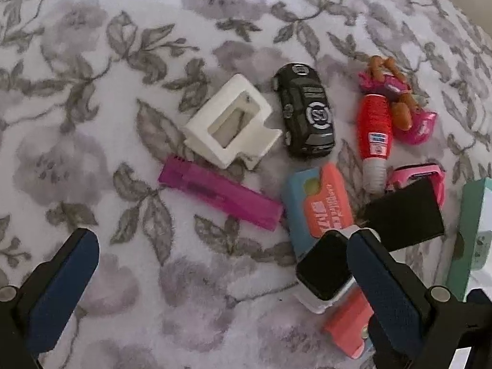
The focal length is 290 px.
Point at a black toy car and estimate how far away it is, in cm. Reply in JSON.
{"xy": [304, 110], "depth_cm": 18.4}
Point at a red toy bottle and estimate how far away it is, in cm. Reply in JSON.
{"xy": [374, 134], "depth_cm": 19.5}
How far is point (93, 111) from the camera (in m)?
0.192
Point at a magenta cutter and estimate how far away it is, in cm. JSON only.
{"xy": [220, 192], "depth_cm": 17.7}
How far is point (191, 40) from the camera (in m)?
0.218
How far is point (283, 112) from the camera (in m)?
0.204
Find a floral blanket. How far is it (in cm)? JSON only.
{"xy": [79, 58], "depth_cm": 20.3}
